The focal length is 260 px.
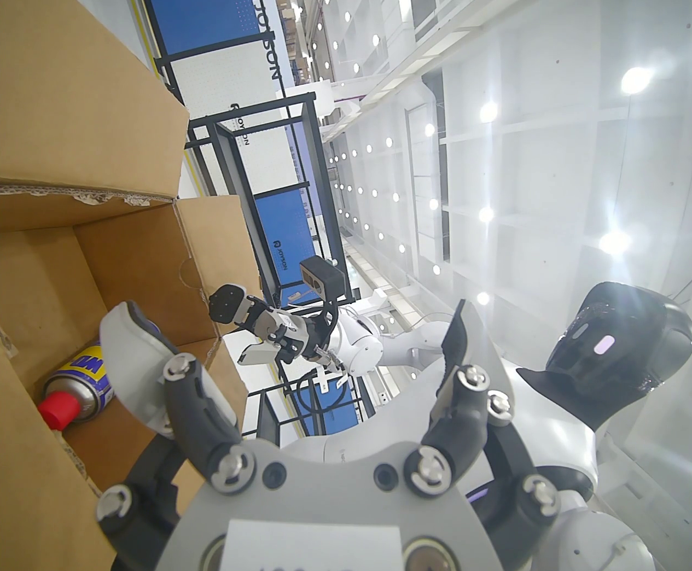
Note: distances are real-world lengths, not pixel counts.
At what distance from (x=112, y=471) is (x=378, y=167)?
865.2 cm

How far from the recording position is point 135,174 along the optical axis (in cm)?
24.7

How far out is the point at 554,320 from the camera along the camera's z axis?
4557 mm

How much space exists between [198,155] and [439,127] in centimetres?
553.2

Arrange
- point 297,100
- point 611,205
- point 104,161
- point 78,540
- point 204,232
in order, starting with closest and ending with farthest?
point 78,540, point 104,161, point 204,232, point 297,100, point 611,205

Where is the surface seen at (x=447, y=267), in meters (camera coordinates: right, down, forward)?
(2.547, -0.458, 6.679)

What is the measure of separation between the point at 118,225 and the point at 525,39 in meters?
6.117

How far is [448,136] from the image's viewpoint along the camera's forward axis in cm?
571.0

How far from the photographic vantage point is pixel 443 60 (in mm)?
5228

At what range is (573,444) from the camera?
0.386m

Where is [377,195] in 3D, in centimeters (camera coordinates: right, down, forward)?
(97.0, -280.6, 826.3)

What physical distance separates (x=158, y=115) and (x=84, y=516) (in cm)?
35.1

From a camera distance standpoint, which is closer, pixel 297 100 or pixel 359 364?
pixel 359 364

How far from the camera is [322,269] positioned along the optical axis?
33.7cm

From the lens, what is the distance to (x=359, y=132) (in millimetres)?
8187

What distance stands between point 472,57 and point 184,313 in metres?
6.677

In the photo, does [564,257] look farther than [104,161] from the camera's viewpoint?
Yes

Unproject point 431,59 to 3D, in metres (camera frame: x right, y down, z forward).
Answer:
(1.794, -4.703, 5.369)

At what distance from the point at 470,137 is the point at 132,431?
21.220 ft

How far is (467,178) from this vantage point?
558.7 centimetres

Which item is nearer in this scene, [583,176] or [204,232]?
[204,232]

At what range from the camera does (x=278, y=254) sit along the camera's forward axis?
10.163ft

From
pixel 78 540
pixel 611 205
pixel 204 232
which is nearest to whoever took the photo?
pixel 78 540
